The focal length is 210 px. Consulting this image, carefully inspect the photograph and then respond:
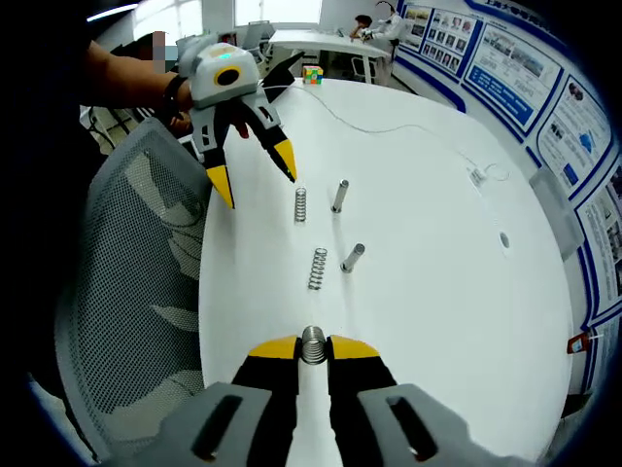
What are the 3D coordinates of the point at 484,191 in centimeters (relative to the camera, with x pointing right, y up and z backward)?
(43.8, 12.6, -38.4)

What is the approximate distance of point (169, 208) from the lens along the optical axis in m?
0.24

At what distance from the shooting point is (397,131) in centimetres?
43.2

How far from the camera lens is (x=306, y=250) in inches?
10.43

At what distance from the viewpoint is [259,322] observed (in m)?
0.22

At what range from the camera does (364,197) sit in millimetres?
315

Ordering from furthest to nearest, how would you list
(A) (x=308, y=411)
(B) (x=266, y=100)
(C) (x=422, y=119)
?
(C) (x=422, y=119) → (B) (x=266, y=100) → (A) (x=308, y=411)

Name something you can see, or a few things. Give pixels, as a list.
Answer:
- small coiled steel-wire spring [312, 346]

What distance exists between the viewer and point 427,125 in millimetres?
488

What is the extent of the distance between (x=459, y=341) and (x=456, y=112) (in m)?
0.96

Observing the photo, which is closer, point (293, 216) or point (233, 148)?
point (293, 216)

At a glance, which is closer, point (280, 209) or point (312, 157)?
point (280, 209)

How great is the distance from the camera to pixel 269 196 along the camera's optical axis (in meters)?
0.30

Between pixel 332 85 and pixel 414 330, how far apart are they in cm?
72.1

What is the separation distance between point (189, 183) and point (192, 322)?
0.21 metres

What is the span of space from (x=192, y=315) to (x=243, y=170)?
245 millimetres

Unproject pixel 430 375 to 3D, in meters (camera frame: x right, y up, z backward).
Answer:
(0.154, -0.180, -0.198)

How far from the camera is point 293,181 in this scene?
0.725 feet
